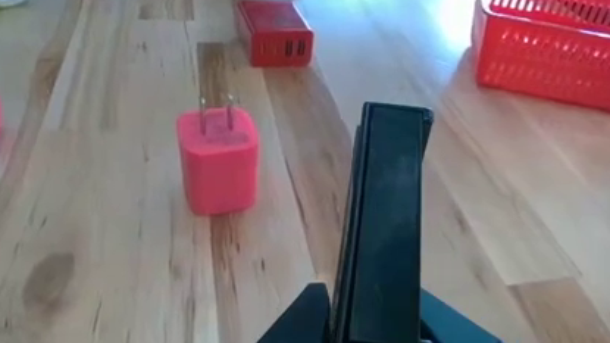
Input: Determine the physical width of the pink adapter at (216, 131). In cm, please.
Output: 3.4
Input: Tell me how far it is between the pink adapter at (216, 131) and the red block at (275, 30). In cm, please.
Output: 14.9
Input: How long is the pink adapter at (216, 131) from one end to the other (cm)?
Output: 4.9
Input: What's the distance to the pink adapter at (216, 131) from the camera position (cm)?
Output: 21.6
